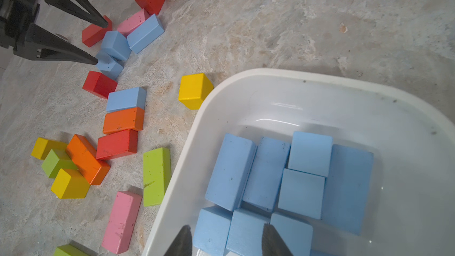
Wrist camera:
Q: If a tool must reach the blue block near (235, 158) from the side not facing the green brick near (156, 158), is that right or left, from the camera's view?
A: right
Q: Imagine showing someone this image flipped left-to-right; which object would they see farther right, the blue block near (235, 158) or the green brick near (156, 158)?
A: the green brick
